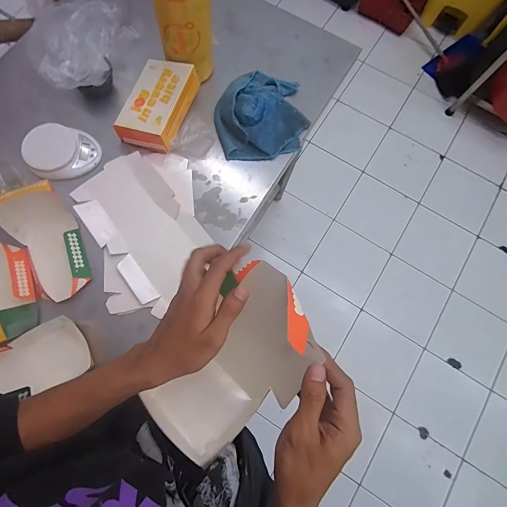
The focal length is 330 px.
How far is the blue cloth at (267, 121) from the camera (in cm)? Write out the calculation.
Edges: (214, 122), (310, 122)
Actual size: about 20.6 cm
Size in pixels = 310 - 214 = 96 px
Depth = focal length * actual size / size in pixels = 330 * 20.6 / 96 = 70.8 cm
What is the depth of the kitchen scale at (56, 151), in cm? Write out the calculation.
Edges: (21, 151), (102, 151)
Actual size: about 16.9 cm
Size in pixels = 102 - 21 = 81 px
Depth = focal length * actual size / size in pixels = 330 * 16.9 / 81 = 68.9 cm
